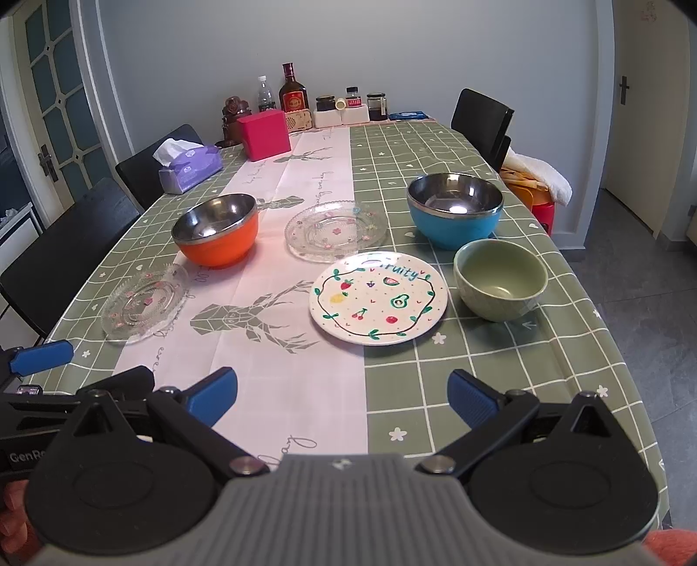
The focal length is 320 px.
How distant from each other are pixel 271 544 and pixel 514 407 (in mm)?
69

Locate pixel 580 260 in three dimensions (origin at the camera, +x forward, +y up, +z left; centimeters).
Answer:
(146.6, 18.4, -132.4)

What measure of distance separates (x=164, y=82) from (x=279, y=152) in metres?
0.716

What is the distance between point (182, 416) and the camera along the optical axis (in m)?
0.071

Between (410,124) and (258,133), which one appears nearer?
(258,133)

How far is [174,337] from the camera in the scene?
1.160ft

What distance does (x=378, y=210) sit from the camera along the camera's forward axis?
0.517 m

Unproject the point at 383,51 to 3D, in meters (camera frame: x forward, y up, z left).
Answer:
(0.925, 0.866, -0.146)

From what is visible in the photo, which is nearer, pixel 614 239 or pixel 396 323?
pixel 396 323

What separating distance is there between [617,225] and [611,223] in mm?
50

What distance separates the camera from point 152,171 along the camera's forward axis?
77.4cm

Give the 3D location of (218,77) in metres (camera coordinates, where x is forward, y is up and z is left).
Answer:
(0.974, 0.821, 0.473)

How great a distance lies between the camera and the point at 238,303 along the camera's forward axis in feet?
1.260

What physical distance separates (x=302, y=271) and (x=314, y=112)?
842mm

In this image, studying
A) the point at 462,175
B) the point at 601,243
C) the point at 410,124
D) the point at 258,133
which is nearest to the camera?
the point at 462,175

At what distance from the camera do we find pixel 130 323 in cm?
38.1

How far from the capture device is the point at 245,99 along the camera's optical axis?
104.1 centimetres

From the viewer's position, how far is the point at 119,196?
0.641 meters

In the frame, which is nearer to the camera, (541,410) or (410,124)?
(541,410)

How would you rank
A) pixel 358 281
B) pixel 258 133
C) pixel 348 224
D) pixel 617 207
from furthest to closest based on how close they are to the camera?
pixel 617 207 → pixel 258 133 → pixel 348 224 → pixel 358 281

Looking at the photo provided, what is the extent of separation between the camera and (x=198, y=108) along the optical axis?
1.053 m

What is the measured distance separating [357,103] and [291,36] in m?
0.366

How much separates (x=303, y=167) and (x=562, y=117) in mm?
1168
